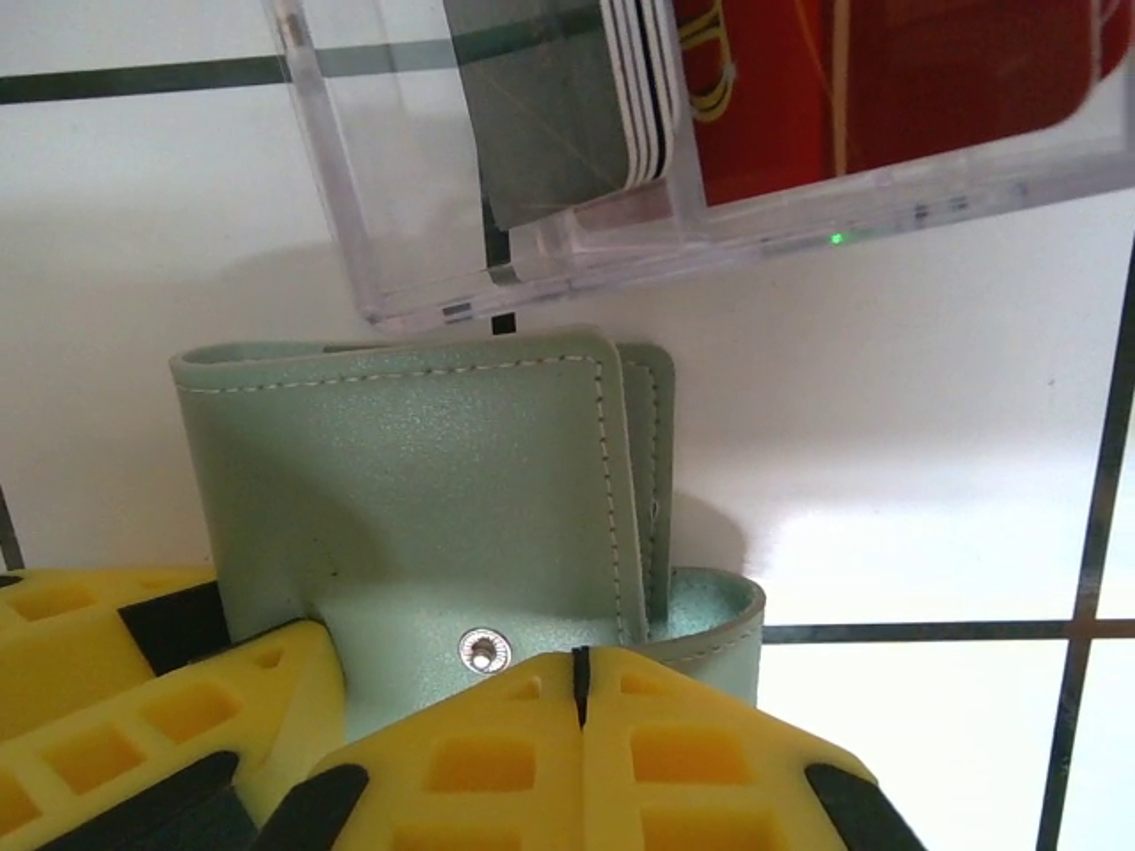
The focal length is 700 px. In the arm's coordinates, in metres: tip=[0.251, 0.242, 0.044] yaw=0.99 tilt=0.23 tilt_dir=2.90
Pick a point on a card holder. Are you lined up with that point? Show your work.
Card holder: pixel (412, 497)
Where the gripper would land: (589, 630)
Offset right in the image: about -0.026 m
Offset up in the image: about 0.021 m
Image right, in the arm's axes = (cos(yaw), sin(yaw)) = (cos(0.99), sin(0.99)) = (0.549, 0.836)
Image up, in the arm's axes = (-sin(yaw), cos(yaw)) = (-0.836, 0.549)
Move = offset right * image right + offset up * image up = -0.026 * (0.549, 0.836) + 0.021 * (-0.836, 0.549) = (-0.032, -0.010) m
New position = tip + move = (0.251, 0.242) + (-0.032, -0.010) = (0.219, 0.232) m
Distance to move = sqrt((-0.032)^2 + (-0.010)^2) = 0.034 m
Lined up (within 0.02 m)? 0.034 >= 0.02, so no
